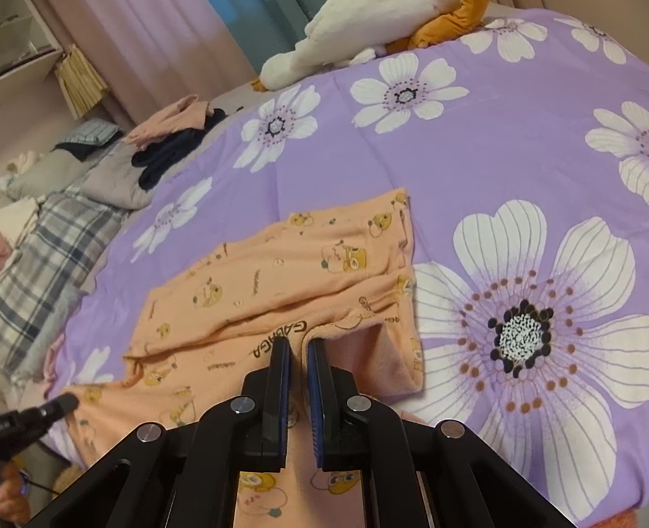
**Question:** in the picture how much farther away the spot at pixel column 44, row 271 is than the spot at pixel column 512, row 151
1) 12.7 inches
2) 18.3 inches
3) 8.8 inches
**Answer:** 1

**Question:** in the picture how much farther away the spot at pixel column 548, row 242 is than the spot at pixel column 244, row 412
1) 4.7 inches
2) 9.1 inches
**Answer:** 1

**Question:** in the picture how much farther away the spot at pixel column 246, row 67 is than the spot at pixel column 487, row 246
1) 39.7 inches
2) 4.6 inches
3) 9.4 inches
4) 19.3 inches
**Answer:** 1

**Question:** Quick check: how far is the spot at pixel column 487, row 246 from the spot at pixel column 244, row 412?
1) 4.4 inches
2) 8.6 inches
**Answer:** 2

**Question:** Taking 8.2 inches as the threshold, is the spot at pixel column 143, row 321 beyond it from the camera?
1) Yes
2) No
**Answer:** 1

